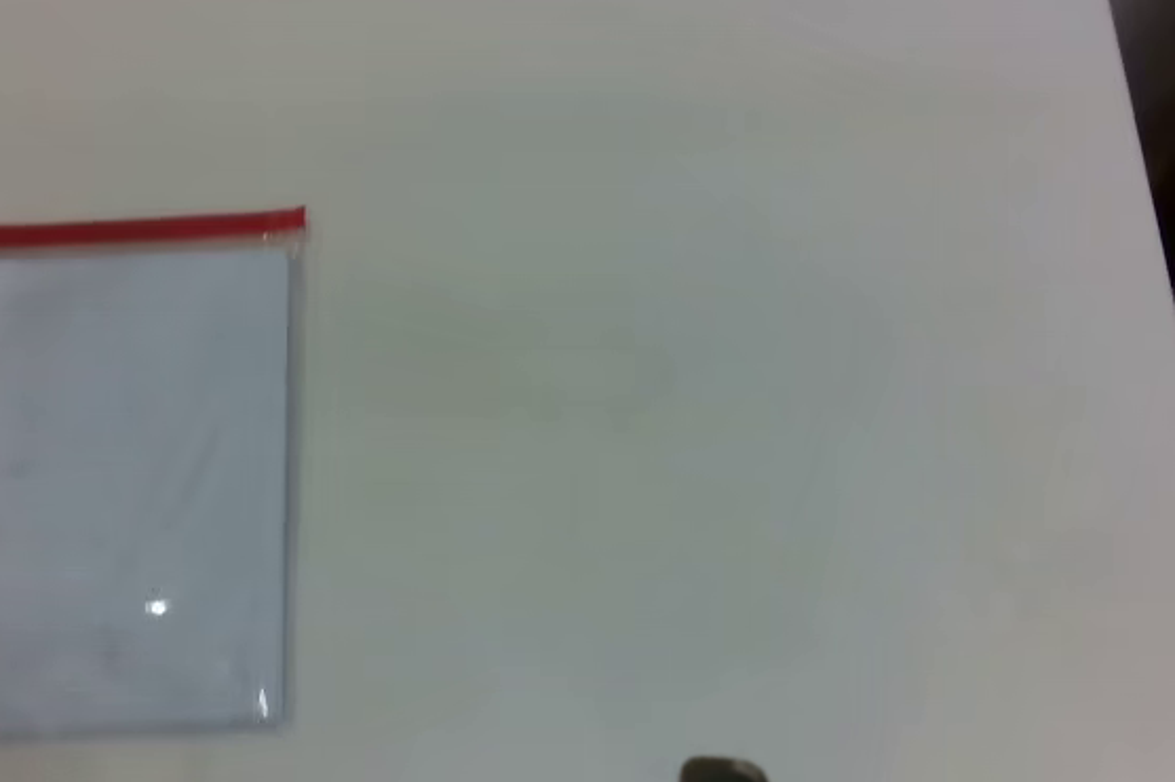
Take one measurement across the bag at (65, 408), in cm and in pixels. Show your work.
True span ≈ 23.9 cm
Edges: (65, 224), (65, 736)
Span in the image = 736 - 224 = 512 px
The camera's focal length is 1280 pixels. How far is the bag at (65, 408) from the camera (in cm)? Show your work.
Distance from the camera = focal length · true span / span in the image = 1280 · 23.9 / 512 = 59.8 cm
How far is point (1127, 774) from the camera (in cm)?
49.7
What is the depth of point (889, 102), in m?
0.598
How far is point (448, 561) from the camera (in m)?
0.542
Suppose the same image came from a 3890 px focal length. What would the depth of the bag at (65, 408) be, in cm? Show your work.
Distance from the camera = focal length · true span / span in the image = 3890 · 23.9 / 512 = 181.6 cm
